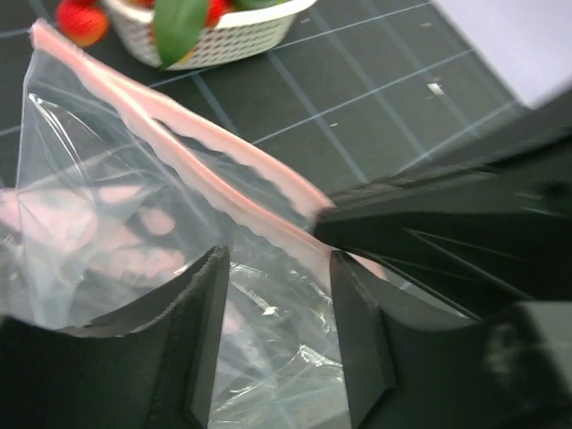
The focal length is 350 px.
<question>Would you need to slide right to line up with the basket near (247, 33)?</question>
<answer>No</answer>
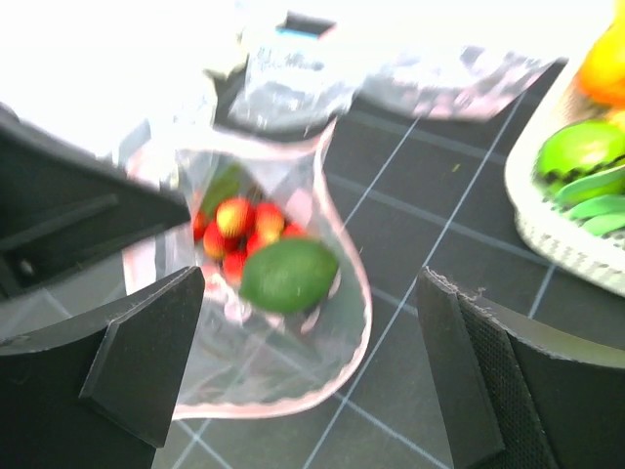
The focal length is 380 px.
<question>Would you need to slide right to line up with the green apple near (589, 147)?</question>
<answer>Yes</answer>
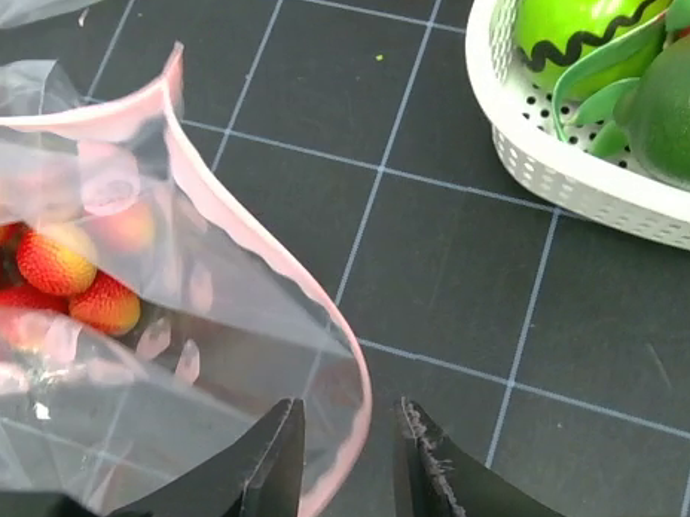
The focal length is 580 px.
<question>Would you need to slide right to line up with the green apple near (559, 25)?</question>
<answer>Yes</answer>
